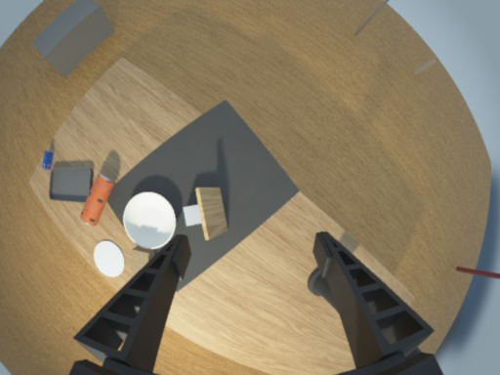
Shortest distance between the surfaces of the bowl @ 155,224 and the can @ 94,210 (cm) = 6.4
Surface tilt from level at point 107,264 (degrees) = 0
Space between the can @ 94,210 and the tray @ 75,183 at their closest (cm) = 0.9
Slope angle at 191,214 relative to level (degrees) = 0
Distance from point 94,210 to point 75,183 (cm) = 13.7
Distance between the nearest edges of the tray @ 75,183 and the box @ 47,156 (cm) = 1.9
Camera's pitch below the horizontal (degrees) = 79
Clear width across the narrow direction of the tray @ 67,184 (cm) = 9.4
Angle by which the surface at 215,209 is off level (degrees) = 63
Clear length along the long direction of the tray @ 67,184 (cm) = 17.2
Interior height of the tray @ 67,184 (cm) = 1.4
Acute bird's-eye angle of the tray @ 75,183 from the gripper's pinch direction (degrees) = 2
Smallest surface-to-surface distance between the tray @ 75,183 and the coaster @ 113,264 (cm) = 11.3
